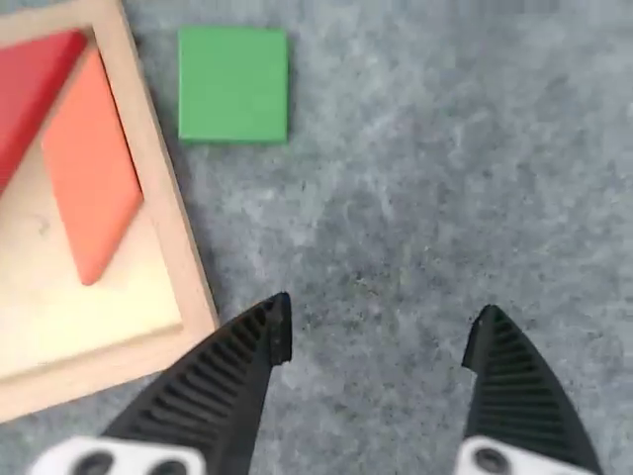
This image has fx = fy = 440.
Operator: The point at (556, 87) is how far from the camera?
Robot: 16.5 centimetres
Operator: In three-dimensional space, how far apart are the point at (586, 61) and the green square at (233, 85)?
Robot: 12.9 centimetres
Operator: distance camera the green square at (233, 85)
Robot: 14.7 centimetres
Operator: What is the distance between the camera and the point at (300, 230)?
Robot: 15.6 centimetres
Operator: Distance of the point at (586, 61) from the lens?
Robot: 16.6 centimetres
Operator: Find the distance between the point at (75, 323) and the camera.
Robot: 14.7 centimetres
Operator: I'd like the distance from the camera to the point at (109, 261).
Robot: 15.0 centimetres
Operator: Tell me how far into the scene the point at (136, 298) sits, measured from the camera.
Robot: 14.9 centimetres
